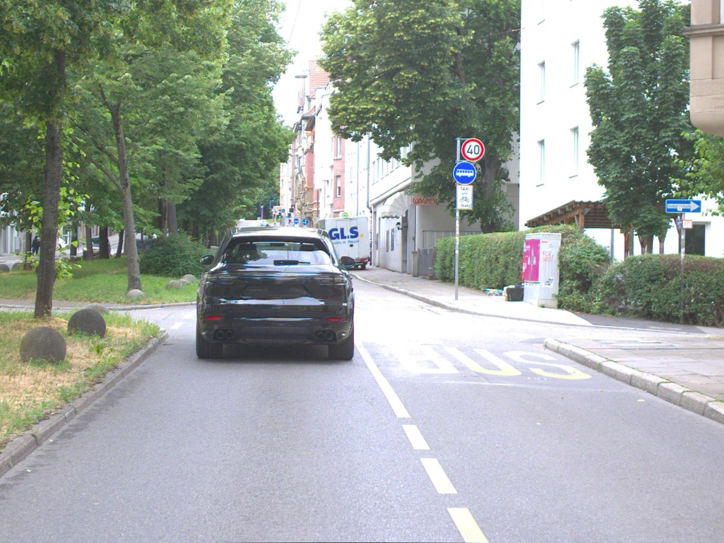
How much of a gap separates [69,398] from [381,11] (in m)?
45.2

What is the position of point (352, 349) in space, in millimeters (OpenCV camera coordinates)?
(-121, 938, 18878)

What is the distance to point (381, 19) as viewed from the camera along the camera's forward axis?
186 ft

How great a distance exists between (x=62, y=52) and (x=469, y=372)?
246 inches

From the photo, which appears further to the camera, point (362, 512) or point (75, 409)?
point (75, 409)

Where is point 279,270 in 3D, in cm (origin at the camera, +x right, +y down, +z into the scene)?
(-97, -1, 1815)

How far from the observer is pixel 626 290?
36.3 metres

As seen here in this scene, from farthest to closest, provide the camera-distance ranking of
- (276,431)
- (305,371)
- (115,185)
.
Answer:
1. (115,185)
2. (305,371)
3. (276,431)

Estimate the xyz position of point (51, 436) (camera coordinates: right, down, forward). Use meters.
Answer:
(-2.25, 1.19, 11.24)

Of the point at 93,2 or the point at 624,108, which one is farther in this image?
the point at 624,108

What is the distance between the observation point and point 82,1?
1932cm

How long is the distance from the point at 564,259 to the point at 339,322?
20341mm

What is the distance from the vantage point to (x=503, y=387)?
16959 millimetres

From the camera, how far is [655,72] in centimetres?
3651

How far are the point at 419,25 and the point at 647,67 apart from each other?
21.7 m

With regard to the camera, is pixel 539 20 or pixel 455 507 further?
pixel 539 20

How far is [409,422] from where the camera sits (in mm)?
13006

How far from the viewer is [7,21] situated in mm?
16767

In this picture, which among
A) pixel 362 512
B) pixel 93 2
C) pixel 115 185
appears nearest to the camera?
pixel 362 512

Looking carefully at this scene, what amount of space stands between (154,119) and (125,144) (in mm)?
1298

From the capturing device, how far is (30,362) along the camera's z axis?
1607 centimetres

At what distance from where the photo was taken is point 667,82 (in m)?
36.9

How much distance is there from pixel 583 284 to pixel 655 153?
3.48 meters
